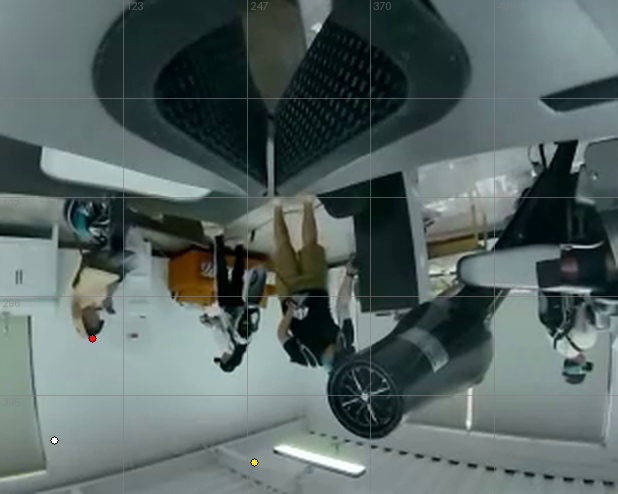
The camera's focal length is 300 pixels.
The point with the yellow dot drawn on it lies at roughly 8.9 feet from the camera.
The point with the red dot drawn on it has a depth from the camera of 8.6 feet.
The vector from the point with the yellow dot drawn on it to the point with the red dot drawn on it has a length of 7.5 feet.
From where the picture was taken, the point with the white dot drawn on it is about 6.5 feet away.
